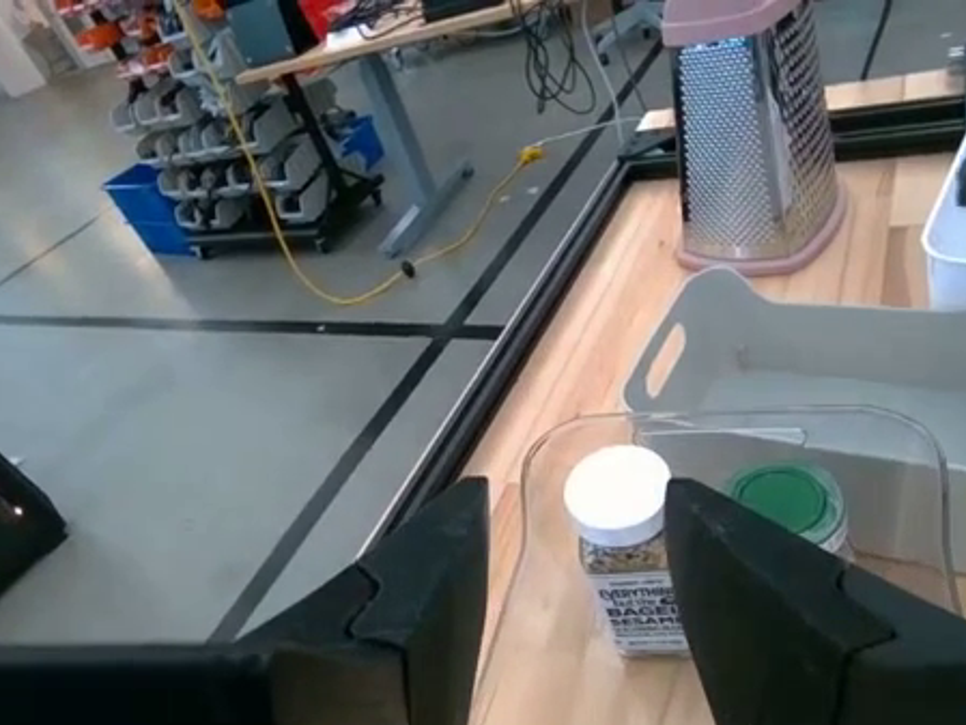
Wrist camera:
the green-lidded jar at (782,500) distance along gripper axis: 15.5 centimetres
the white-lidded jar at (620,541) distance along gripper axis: 14.5 centimetres
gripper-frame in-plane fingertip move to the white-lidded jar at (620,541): 3.0 centimetres to the right; 9.5 centimetres down
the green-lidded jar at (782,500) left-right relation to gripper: right
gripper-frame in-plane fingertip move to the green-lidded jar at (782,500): 9.7 centimetres to the right; 8.2 centimetres down
